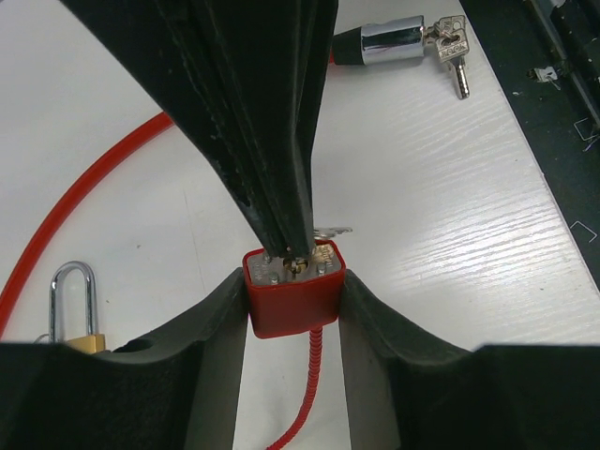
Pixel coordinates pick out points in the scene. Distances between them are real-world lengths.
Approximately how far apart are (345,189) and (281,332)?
13.9 centimetres

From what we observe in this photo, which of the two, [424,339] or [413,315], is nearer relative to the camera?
[424,339]

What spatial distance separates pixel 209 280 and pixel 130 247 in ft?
0.283

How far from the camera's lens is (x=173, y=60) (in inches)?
2.55

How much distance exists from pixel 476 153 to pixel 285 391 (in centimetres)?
19.7

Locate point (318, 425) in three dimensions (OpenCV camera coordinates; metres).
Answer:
(0.010, 0.125, 0.233)

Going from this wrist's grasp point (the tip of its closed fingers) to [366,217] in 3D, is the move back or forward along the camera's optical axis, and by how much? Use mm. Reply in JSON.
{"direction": "forward", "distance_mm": 92}

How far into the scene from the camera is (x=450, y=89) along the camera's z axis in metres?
0.235

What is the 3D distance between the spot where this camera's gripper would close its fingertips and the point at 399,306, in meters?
0.104

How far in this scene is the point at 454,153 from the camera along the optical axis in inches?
8.98

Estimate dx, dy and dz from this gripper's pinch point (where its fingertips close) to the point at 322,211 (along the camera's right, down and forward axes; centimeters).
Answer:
(1.7, -3.2, 10.4)

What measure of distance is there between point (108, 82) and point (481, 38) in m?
0.329

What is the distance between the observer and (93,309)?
0.311 meters

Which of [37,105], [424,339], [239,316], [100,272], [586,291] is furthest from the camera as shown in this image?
[37,105]

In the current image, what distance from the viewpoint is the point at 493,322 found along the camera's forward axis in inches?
8.15

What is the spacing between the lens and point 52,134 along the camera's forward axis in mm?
370

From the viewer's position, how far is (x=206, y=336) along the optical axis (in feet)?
0.262

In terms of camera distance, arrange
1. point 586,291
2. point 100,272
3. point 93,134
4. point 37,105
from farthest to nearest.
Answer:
point 37,105 > point 93,134 > point 100,272 > point 586,291

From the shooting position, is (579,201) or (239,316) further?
(579,201)

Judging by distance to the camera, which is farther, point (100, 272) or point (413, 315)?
point (100, 272)

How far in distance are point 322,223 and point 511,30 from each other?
182mm

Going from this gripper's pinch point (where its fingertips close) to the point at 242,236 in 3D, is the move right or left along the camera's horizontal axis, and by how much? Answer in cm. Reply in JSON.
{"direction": "left", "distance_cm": 4.1}

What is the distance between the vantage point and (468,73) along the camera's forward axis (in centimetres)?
23.2

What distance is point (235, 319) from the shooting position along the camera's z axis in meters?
0.105

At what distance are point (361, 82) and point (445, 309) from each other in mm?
163

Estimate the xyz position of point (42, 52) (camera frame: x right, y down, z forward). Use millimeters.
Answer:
(-285, -195, 395)

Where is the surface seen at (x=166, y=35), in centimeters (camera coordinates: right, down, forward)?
(-2.3, -3.3, 6.2)
